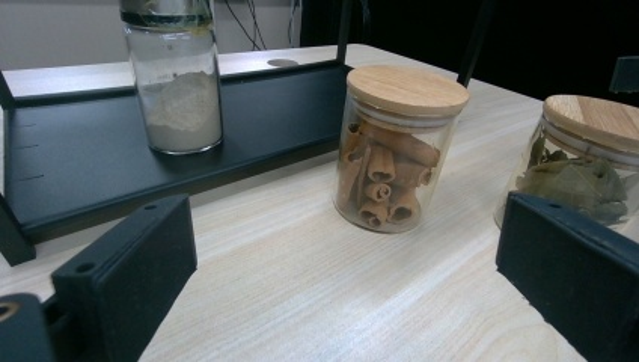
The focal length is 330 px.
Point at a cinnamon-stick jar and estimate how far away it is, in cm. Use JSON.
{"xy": [397, 148], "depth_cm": 17.8}
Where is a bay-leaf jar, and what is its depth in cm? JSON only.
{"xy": [585, 162], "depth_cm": 17.0}
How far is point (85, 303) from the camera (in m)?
0.06
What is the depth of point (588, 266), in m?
0.07
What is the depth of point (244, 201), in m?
0.23
